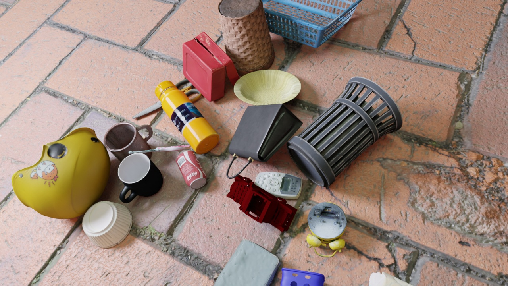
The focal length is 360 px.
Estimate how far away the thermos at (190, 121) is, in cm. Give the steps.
Opposite edges: (159, 83), (212, 149)
True size parallel to the image plane ≈ 23.2 cm
Size in the image = √((212 - 159)² + (149 - 83)²) = 85 px
Depth = focal length × true size / size in the image = 360 × 23.2 / 85 = 98.3 cm
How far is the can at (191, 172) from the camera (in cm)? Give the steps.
Opposite edges: (182, 151), (200, 188)
True size parallel to the image plane ≈ 10.4 cm
Size in the image = √((200 - 182)² + (188 - 151)²) = 41 px
Depth = focal length × true size / size in the image = 360 × 10.4 / 41 = 91.3 cm
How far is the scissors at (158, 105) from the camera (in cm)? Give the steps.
Opposite edges: (134, 119), (187, 79)
True size parallel to the image plane ≈ 19.9 cm
Size in the image = √((187 - 134)² + (119 - 79)²) = 66 px
Depth = focal length × true size / size in the image = 360 × 19.9 / 66 = 108.5 cm
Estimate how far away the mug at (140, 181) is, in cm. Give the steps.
Opposite edges: (130, 154), (130, 202)
True size parallel to the image plane ≈ 12.0 cm
Size in the image = 202 - 154 = 48 px
Depth = focal length × true size / size in the image = 360 × 12.0 / 48 = 90.0 cm
